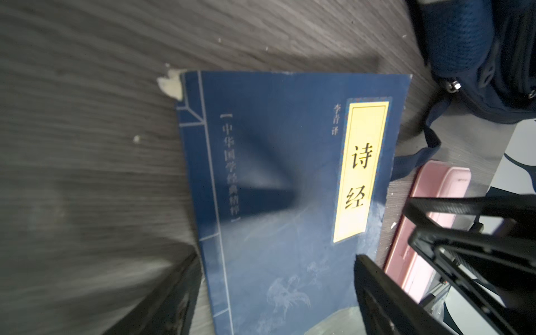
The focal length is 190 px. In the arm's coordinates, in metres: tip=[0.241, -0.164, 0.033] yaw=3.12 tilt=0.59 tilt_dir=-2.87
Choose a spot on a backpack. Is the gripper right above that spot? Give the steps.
Backpack: at (475, 36)
Spot straight below the gripper: (265, 259)
Offset right in the picture ≈ 0.133 m
Offset up in the picture ≈ 0.110 m
Picture right, in the arm's axes = (cos(yaw), sin(yaw)) = (cos(3.12), sin(3.12)) = (-1.000, 0.022)
Picture up, in the arm's axes = (-sin(yaw), cos(yaw)) = (-0.022, -1.000)
Move = offset right × picture right + offset up × picture up = 0.133 × (-1.000, 0.022) + 0.110 × (-0.022, -1.000) = (-0.135, -0.107) m
Goal = tip + move = (0.241, -0.164) + (-0.135, -0.107) = (0.106, -0.271) m
Distance to move = √((-0.135)² + (-0.107)²) = 0.172 m
Lined up (within 0.02 m)? 0.172 ≥ 0.02, so no
